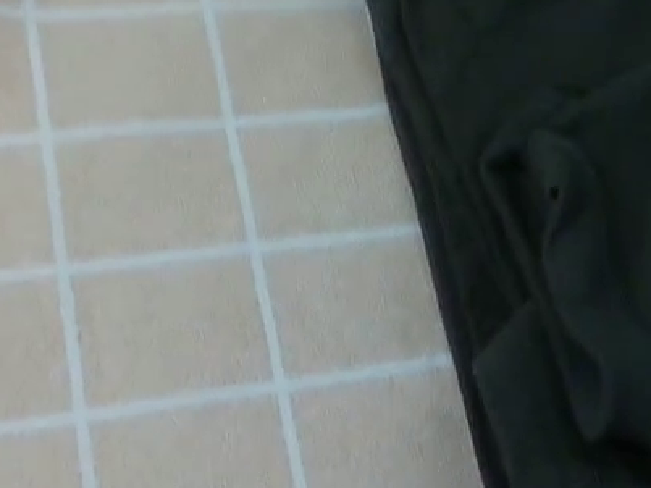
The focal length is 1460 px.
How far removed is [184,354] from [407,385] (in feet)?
0.19

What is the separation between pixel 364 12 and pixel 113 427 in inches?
5.87

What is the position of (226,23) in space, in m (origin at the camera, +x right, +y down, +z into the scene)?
(-0.029, -0.066, 0.442)

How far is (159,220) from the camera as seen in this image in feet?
1.34

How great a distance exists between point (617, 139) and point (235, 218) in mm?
107

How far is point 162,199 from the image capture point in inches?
16.19

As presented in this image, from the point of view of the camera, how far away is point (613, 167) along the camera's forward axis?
15.27 inches

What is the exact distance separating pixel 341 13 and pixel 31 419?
152mm

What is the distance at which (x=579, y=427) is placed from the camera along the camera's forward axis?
36.1 centimetres

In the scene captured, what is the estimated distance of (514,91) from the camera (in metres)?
0.43

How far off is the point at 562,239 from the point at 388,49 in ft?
0.29

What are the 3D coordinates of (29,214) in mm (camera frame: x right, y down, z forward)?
(-76, -8, 406)

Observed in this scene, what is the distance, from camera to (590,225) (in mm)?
375

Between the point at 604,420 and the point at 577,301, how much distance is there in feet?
0.11

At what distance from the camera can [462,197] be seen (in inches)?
16.09

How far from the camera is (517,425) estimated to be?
1.204 feet

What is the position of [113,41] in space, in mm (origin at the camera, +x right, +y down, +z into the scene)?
(-60, -59, 435)

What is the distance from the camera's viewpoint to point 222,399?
385 millimetres
